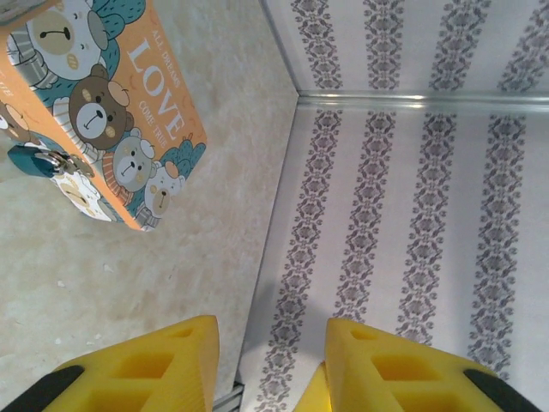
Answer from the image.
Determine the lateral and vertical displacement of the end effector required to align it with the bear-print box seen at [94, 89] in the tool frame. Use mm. 121 mm to the left, then 45 mm up
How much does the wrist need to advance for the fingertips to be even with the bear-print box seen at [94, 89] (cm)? 17.0 cm
